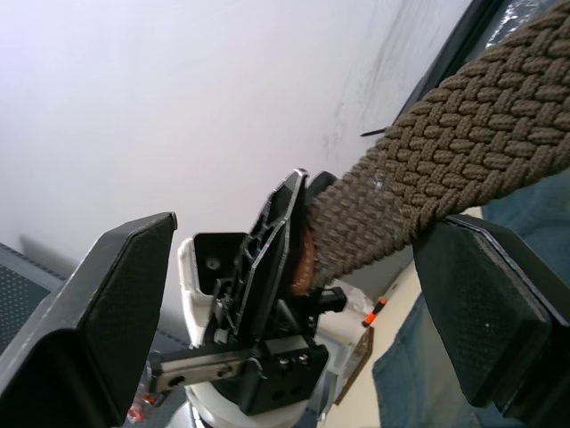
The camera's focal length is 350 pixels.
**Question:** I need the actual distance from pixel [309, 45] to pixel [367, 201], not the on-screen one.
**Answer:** About 58.9 centimeters apart.

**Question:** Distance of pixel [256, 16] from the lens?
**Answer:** It's about 60.9 centimeters away.

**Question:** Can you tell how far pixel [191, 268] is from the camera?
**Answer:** It's roughly 18.5 centimeters from the lens.

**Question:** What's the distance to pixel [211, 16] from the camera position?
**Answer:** The camera is 62.6 centimeters from pixel [211, 16].

